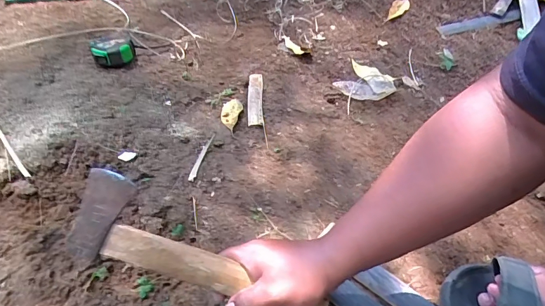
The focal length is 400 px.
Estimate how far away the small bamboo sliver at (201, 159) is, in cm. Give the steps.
Edges: (213, 133), (192, 181)
True size ≈ 8.2 cm
Size in pixels = √((213 - 192)² + (181 - 133)²) = 52 px
Distance from the camera = focal length × true size / size in pixels = 400 × 8.2 / 52 = 63.1 cm
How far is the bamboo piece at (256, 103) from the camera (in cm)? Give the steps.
Edges: (255, 73), (255, 125)
True size ≈ 9.4 cm
Size in pixels = 125 - 73 = 52 px
Distance from the camera = focal length × true size / size in pixels = 400 × 9.4 / 52 = 72.3 cm
